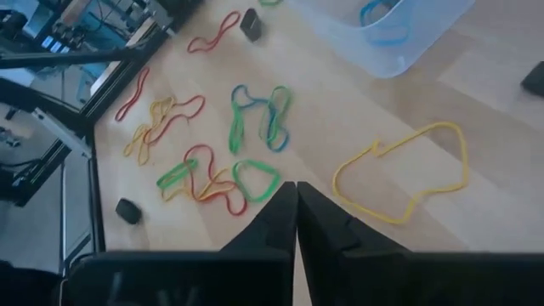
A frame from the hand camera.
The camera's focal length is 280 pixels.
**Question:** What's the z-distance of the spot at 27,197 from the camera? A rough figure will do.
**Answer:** approx. 682 millimetres

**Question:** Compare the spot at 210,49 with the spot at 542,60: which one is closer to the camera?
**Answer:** the spot at 542,60

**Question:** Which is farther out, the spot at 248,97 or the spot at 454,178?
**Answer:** the spot at 248,97

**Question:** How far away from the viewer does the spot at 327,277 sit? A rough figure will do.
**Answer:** approx. 70 millimetres

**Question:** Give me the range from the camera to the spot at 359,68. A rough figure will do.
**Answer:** approx. 300 millimetres

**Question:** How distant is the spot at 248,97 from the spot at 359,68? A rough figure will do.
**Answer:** approx. 153 millimetres

